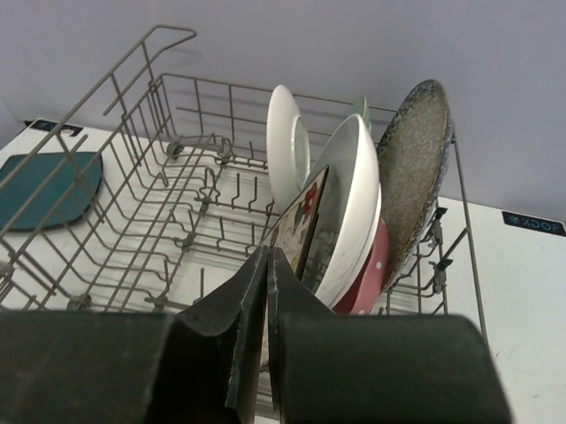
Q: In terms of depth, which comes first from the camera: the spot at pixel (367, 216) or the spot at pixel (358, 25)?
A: Depth-wise, of the spot at pixel (367, 216) and the spot at pixel (358, 25), the nearer is the spot at pixel (367, 216).
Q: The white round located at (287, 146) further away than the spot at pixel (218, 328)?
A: yep
